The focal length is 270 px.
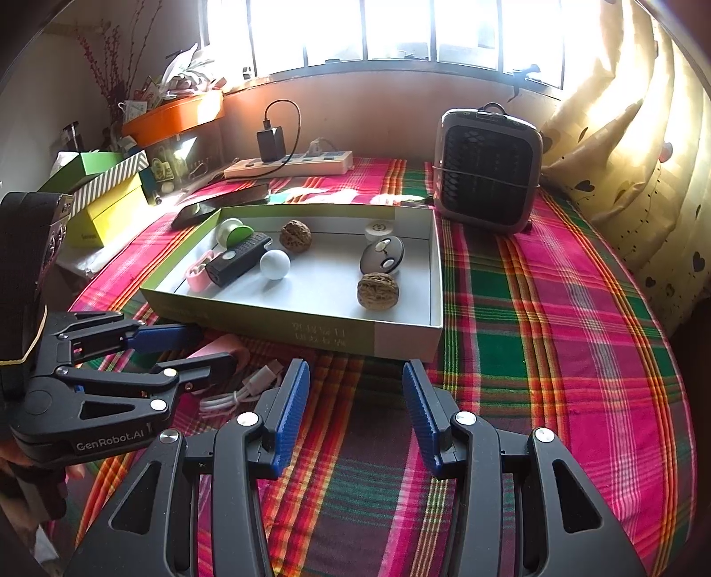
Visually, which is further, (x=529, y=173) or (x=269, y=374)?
(x=529, y=173)

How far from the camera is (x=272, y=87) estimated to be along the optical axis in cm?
48.2

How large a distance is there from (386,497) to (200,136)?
737 millimetres

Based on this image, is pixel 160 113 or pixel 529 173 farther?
pixel 160 113

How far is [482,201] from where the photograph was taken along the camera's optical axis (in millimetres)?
256

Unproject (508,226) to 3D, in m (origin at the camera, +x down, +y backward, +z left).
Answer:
(-0.078, -0.257, -0.169)

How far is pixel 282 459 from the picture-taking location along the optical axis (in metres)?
0.069

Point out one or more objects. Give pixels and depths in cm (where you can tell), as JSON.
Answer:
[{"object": "white cable", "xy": [242, 391]}, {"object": "green-rimmed white box", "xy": [311, 331], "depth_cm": 16.4}, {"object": "curtain", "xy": [622, 156]}, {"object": "pink clip", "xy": [225, 349], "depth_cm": 15.8}]

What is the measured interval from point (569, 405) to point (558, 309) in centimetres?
9.4

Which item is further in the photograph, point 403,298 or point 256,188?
point 256,188

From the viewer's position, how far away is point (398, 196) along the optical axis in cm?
34.8

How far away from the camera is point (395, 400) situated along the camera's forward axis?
151mm

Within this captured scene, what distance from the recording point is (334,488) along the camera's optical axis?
0.380ft

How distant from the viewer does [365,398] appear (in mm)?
154

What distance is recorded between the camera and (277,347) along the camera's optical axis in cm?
18.4

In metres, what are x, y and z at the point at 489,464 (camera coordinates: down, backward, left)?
(0.044, -0.056, -0.036)

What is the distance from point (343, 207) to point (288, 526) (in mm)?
261

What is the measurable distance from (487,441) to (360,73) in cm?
62.4
